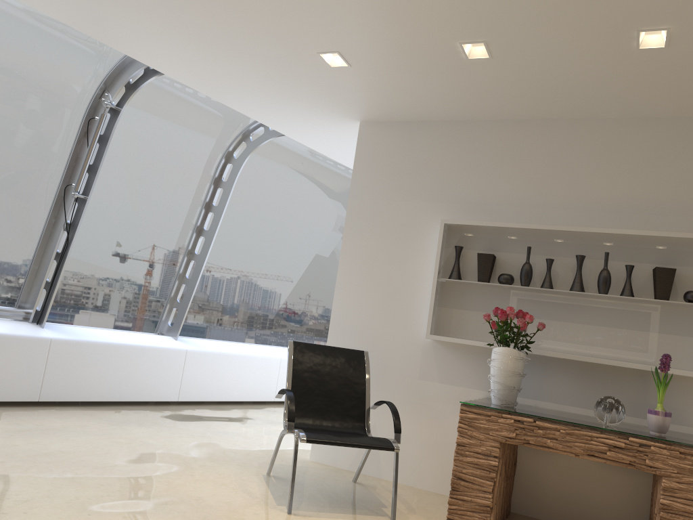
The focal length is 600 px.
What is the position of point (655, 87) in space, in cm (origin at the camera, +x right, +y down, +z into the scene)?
(197, -111, 384)

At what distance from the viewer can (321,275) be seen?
8.78 metres

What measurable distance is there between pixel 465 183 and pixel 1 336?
4133mm

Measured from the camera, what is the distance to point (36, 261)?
5.67m

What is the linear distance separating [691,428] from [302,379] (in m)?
2.59

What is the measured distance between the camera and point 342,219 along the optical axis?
8707mm

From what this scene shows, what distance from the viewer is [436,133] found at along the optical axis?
4945mm

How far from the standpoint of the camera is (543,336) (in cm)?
418

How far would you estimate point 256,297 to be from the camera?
7.96 m

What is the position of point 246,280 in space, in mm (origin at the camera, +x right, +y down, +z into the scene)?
(-1287, 266, 7737)

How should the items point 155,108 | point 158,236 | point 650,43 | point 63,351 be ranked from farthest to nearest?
point 158,236 > point 155,108 > point 63,351 > point 650,43

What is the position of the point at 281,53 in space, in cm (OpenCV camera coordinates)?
(-45, -143, 414)

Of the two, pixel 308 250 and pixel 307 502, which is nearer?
pixel 307 502

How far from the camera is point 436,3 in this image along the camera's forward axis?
327 cm

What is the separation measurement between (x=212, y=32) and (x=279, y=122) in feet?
5.39

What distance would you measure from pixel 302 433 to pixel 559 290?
202 centimetres

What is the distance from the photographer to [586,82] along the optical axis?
391 centimetres

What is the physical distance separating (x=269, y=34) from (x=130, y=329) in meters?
4.06

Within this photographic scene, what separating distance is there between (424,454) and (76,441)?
2.58m

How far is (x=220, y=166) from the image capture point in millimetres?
6829

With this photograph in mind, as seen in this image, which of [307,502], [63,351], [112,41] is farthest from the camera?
[63,351]

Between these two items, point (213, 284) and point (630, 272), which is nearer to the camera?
point (630, 272)

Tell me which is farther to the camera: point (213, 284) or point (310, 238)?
point (310, 238)
